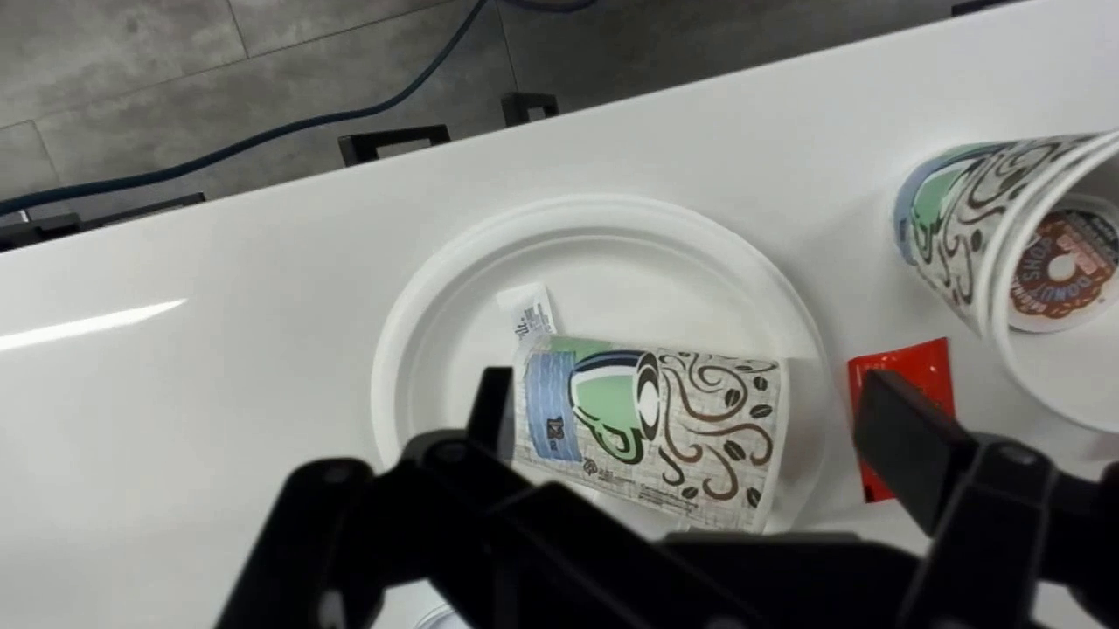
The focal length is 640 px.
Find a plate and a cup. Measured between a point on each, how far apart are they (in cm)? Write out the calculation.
Plate: at (654, 278), depth ≈ 30.6 cm
Cup: at (650, 422), depth ≈ 25.3 cm
Offset across the image ≈ 6.1 cm
Depth offset = 30.6 - 25.3 = 5.3 cm
Distance = sqrt(offset across the image^2 + depth offset^2) = sqrt(6.1^2 + 5.3^2) = 8.1 cm
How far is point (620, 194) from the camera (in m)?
0.298
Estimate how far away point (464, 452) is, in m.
0.116
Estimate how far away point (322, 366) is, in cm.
34.2
